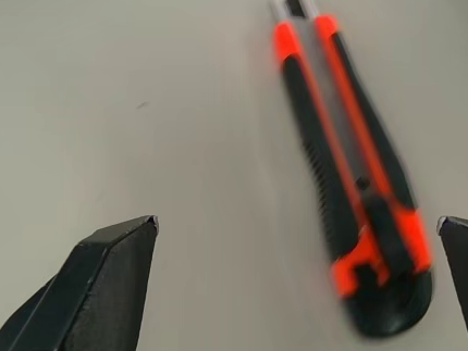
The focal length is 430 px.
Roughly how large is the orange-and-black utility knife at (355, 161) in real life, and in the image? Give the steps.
Real span ≈ 13.9 cm
Edge pixels: (318, 14), (398, 331)
Span in the image = √((398 − 318)² + (331 − 14)²) = 327 px
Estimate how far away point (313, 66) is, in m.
0.19
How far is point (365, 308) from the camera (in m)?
0.16
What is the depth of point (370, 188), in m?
0.17
